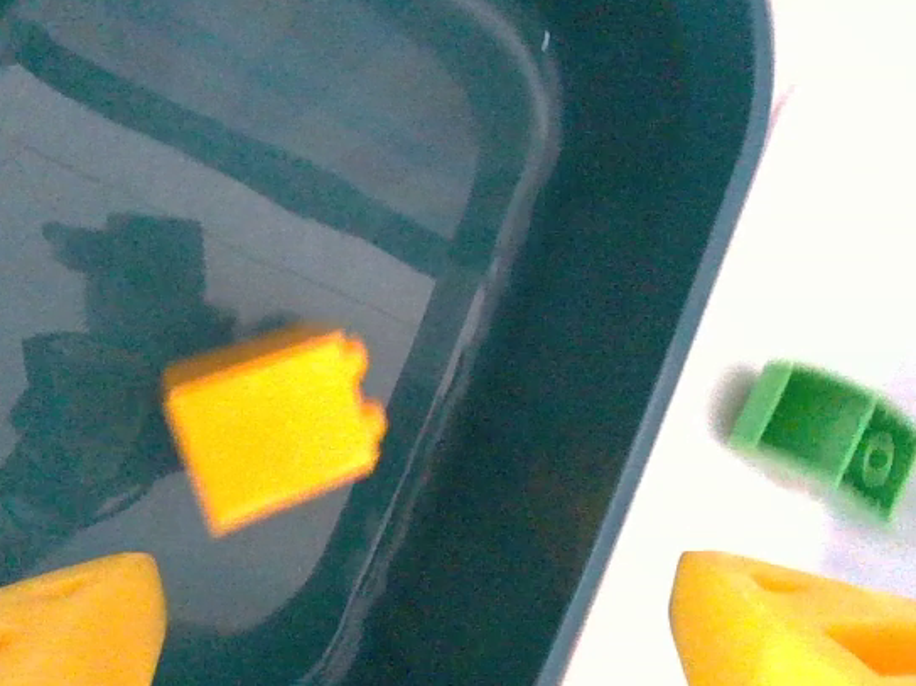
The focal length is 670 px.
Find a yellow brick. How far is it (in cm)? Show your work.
Position in the image: (272, 425)
Edges: (179, 456), (363, 394)
Span in pixels = sqrt((363 - 179)^2 + (456 - 394)^2) = 194 px
Physical span: about 4.1 cm
Distance = focal length * physical span / span in pixels = 670 * 4.1 / 194 = 14.2 cm
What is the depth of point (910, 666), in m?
0.069
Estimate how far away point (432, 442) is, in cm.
19.0
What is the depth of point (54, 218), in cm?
14.9
